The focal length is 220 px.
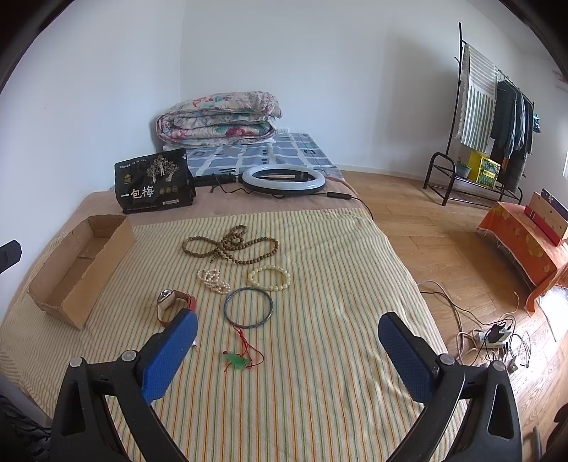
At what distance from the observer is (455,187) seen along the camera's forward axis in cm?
170.2

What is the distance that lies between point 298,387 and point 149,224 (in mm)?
484

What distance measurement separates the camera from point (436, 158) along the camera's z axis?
1514 millimetres

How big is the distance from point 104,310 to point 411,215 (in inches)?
59.46

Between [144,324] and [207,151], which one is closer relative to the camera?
[144,324]

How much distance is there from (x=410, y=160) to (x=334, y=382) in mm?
2107

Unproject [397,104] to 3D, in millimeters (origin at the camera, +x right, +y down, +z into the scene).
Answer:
(945, -1203, 1388)

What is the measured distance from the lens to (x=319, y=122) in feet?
4.989

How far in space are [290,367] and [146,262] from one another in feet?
1.044

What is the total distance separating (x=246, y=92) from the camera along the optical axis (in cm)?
99.4

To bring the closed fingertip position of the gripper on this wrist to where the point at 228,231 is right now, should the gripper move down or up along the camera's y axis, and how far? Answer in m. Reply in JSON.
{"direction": "up", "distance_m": 0.067}

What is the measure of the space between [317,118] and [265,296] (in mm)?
1625

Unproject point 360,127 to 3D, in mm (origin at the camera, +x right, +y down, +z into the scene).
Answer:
(616, -988, 1541)

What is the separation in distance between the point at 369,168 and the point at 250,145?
116.3cm

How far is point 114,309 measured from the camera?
0.265 metres

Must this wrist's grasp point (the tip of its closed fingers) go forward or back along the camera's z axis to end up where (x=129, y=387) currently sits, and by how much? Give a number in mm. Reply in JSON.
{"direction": "back", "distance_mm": 84}

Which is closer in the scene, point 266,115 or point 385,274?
point 385,274

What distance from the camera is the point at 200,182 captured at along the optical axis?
24.57 inches

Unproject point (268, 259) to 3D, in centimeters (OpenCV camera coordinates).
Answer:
(-3.0, 2.2, 37.9)

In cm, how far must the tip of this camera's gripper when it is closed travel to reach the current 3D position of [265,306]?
18.3

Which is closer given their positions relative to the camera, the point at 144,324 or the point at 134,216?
the point at 144,324

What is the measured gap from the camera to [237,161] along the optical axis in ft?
2.936

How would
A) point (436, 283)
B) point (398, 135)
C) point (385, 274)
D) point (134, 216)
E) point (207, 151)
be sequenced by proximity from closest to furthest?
1. point (385, 274)
2. point (134, 216)
3. point (436, 283)
4. point (207, 151)
5. point (398, 135)

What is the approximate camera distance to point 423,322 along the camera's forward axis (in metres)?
0.281

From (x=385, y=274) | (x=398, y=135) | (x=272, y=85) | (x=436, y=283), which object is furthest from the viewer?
(x=398, y=135)

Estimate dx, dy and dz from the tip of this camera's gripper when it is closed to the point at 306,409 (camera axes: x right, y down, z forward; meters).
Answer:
(0.021, 0.142, 0.062)

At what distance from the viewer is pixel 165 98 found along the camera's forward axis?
106.0 cm
